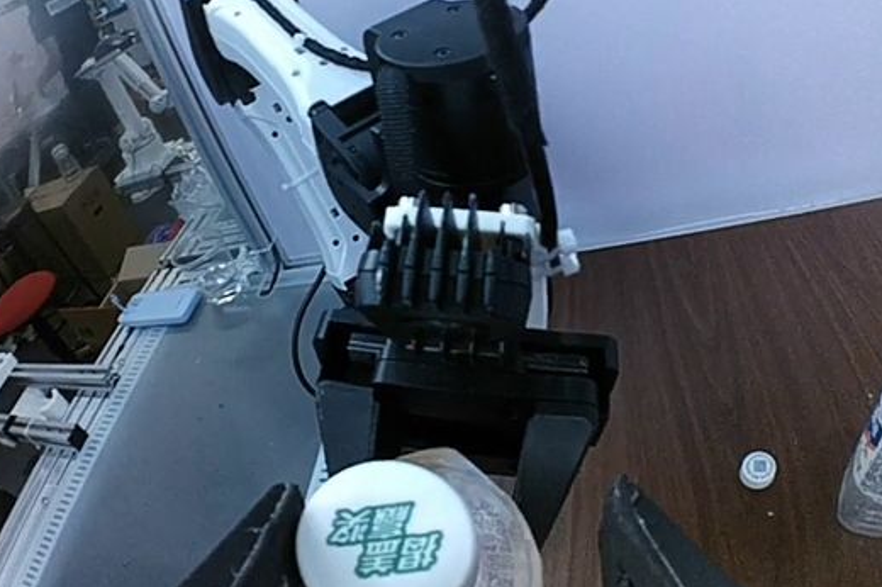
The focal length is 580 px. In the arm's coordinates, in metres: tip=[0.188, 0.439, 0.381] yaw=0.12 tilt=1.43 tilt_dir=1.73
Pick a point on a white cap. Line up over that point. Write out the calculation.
White cap: at (385, 535)
Spot straight below the gripper: (453, 518)
Error right in the image ≈ -0.007 m
Error up in the image ≈ -0.009 m
Image right, in the arm's axes = (cos(yaw), sin(yaw)) = (cos(0.12), sin(0.12)) = (0.993, 0.120)
Image up, in the arm's axes = (-sin(yaw), cos(yaw)) = (-0.120, 0.993)
Move = error right × image right + error up × image up = -0.007 × (0.993, 0.120) + (-0.009) × (-0.120, 0.993) = (-0.006, -0.010) m
Target = tip + move = (0.188, 0.439) + (-0.006, -0.010) = (0.182, 0.429) m
Distance to move = √((-0.006)² + (-0.010)²) = 0.012 m
Lined up before moving (within 0.02 m)? 0.012 < 0.02, so yes
